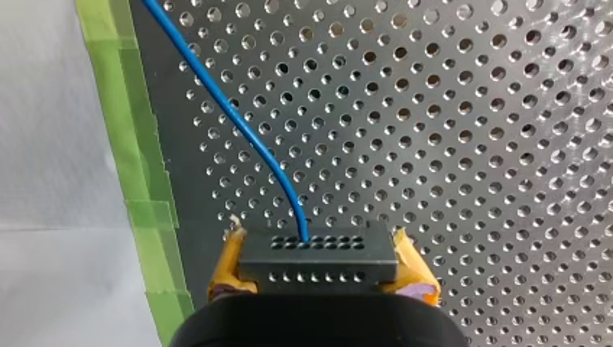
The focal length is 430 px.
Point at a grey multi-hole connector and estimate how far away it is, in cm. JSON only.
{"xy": [341, 263], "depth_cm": 11.0}
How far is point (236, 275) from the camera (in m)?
0.115
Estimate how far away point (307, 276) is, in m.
0.111
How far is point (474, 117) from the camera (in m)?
0.295
